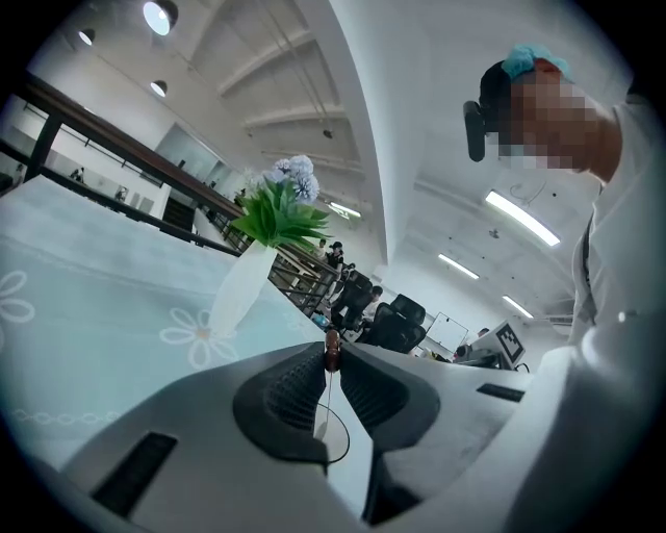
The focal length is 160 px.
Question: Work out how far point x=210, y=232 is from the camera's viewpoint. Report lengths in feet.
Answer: 11.7

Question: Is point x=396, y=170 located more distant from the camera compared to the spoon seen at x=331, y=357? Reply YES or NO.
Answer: YES.

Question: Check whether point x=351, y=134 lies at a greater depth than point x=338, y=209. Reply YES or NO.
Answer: NO.

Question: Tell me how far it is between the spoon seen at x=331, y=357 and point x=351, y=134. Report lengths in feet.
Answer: 12.2

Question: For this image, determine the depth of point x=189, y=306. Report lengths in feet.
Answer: 0.9

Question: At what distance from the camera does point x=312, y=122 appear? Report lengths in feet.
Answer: 9.2

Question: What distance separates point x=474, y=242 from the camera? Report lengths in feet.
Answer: 9.9

